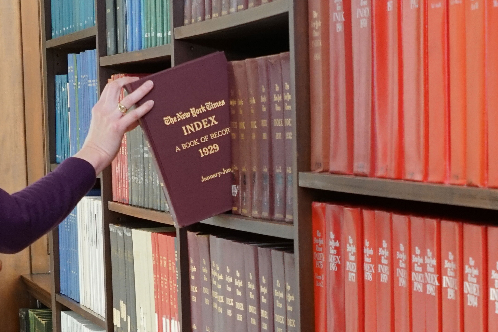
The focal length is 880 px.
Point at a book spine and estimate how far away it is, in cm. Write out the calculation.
Pixel: (288, 131)
Edge pixels: (286, 51), (291, 222)
Apparent size = sqrt((291 - 286)^2 + (222 - 51)^2) = 171 px
Actual size ≈ 26.1 cm
Distance from the camera = focal length * actual size / apparent size = 880 * 26.1 / 171 = 134.3 cm
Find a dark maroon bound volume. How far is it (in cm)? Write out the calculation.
Pixel: (190, 137)
Edge pixels: (186, 63), (196, 221)
Apparent size = sqrt((196 - 186)^2 + (221 - 63)^2) = 158 px
Actual size ≈ 25.8 cm
Distance from the camera = focal length * actual size / apparent size = 880 * 25.8 / 158 = 143.7 cm
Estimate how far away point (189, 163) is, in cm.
143.1
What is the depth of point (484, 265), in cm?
109.9
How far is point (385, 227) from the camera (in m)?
1.207
